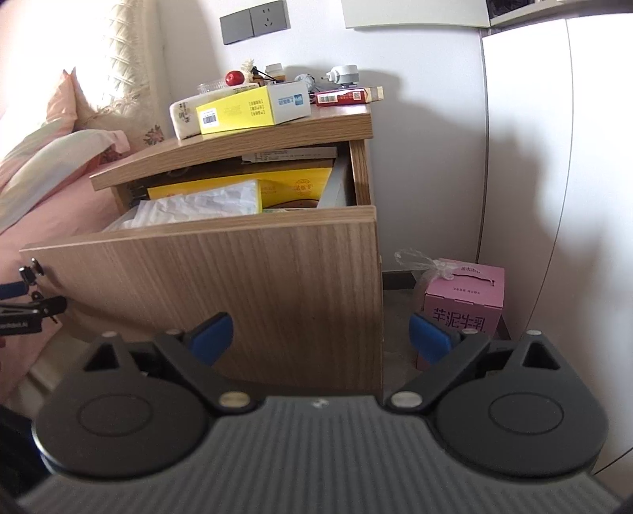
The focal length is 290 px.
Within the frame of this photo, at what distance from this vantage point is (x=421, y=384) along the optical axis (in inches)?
2.44

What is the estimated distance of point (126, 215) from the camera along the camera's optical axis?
0.372 m

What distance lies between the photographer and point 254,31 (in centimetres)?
58.4

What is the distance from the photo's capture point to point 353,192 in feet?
1.107

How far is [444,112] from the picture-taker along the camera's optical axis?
0.635 m

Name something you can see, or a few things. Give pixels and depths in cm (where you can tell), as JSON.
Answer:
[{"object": "drawer", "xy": [237, 293]}, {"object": "yellow box", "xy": [293, 186], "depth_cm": 37.1}, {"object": "white plastic bag", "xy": [198, 206], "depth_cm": 35.8}]

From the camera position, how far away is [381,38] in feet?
1.843

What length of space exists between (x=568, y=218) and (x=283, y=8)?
0.751m

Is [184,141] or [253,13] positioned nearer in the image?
[184,141]

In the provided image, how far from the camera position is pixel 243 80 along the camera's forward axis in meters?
0.416

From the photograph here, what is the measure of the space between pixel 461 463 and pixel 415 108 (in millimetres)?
744

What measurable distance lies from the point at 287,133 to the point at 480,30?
62.9cm

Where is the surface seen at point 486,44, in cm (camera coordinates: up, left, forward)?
(47.3, -38.7, 48.5)

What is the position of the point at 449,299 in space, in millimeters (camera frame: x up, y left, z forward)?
(-100, -239, 506)

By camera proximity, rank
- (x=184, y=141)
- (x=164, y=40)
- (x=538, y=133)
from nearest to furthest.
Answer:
(x=184, y=141) → (x=538, y=133) → (x=164, y=40)

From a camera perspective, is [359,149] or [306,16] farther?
[306,16]

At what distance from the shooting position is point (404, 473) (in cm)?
3.7

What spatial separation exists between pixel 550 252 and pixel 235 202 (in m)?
0.508
